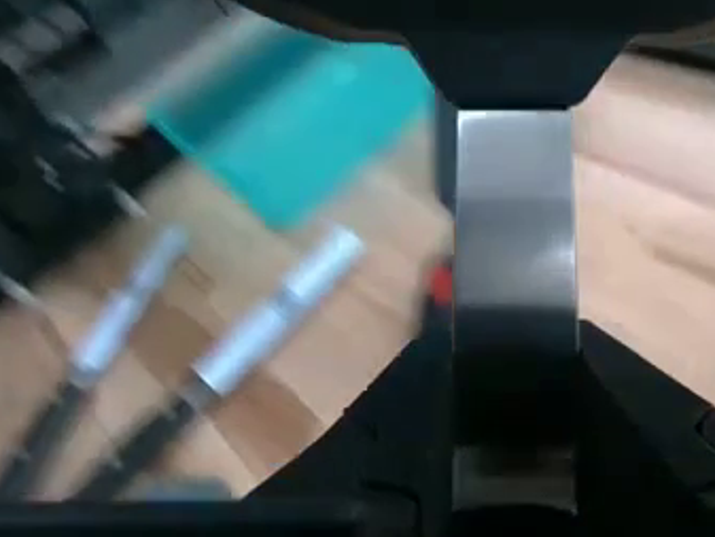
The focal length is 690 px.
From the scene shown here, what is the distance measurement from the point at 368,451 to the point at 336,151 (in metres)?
0.436

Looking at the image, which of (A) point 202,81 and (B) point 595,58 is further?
(A) point 202,81

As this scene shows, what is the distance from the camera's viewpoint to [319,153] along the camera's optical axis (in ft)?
1.592

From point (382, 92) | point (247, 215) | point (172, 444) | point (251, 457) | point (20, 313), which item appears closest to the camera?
point (251, 457)

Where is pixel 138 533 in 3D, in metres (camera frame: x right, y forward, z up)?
(-0.011, 0.037, -0.013)

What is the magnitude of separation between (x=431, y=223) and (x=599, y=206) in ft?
0.349

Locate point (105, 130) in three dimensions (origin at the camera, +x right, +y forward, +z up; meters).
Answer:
(-0.251, 0.723, 0.140)

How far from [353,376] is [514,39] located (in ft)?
1.040

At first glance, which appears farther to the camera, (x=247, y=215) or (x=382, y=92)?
(x=247, y=215)

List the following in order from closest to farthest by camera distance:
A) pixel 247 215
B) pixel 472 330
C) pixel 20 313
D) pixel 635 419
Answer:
1. pixel 635 419
2. pixel 472 330
3. pixel 247 215
4. pixel 20 313

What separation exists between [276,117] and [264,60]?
0.057 meters

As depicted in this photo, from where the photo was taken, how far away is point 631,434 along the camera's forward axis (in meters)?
0.069

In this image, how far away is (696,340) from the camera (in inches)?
12.15

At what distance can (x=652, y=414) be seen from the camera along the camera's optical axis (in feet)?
0.230

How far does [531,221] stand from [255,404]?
0.333 m

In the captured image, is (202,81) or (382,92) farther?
(202,81)

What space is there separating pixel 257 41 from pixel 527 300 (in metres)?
0.569

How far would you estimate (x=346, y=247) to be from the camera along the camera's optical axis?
0.451 metres

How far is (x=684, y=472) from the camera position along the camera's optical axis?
59mm

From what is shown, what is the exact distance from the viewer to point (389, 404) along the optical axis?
0.077 meters

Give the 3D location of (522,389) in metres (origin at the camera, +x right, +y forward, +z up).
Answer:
(0.022, 0.088, -0.016)

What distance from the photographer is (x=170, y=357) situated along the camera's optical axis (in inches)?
18.22

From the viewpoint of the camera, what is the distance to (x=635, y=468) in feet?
0.223
